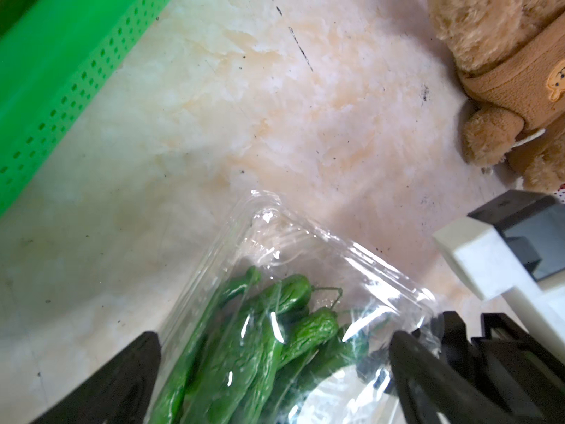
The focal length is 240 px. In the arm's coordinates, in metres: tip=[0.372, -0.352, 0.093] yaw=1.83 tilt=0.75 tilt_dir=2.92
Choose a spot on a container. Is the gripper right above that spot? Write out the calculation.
Container: at (200, 334)
Where the gripper would land: (227, 307)
Gap right in the picture ≈ -0.021 m
Gap up in the picture ≈ -0.008 m
Picture right, in the arm's axes = (cos(yaw), sin(yaw)) = (cos(1.83), sin(1.83)) = (-0.256, 0.967)
Picture up, in the arm's axes = (-sin(yaw), cos(yaw)) = (-0.967, -0.256)
Move = gap right × picture right + gap up × picture up = -0.021 × (-0.256, 0.967) + (-0.008) × (-0.967, -0.256) = (0.013, -0.018) m
Target = tip + move = (0.372, -0.352) + (0.013, -0.018) = (0.385, -0.370) m
Length of the move = √(0.013² + (-0.018)²) = 0.022 m
Lined up (within 0.02 m)? 0.022 ≥ 0.02, so no
